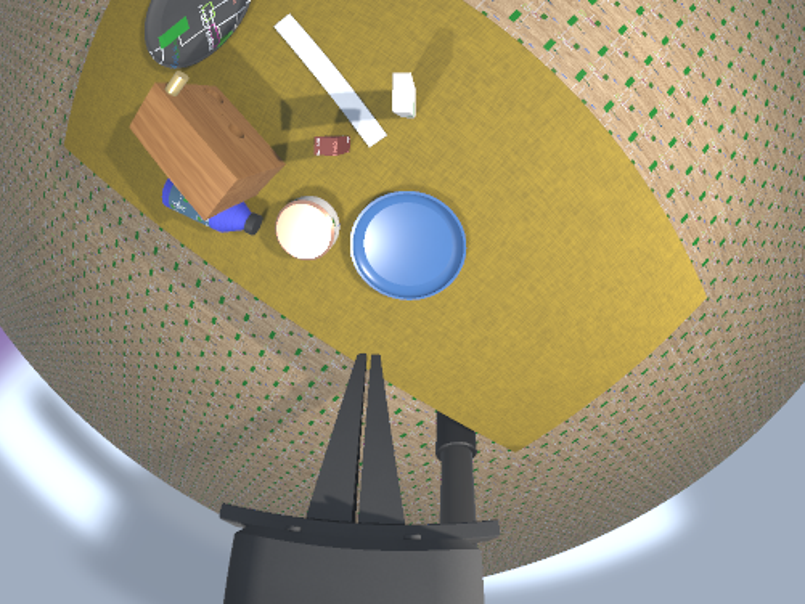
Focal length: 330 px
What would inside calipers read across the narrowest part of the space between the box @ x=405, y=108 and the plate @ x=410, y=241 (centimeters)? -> 9.3
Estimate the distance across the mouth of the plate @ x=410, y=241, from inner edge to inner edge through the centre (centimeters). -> 14.9
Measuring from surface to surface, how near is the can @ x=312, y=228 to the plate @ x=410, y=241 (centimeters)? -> 1.8
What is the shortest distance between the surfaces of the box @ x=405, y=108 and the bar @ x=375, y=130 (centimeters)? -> 2.9
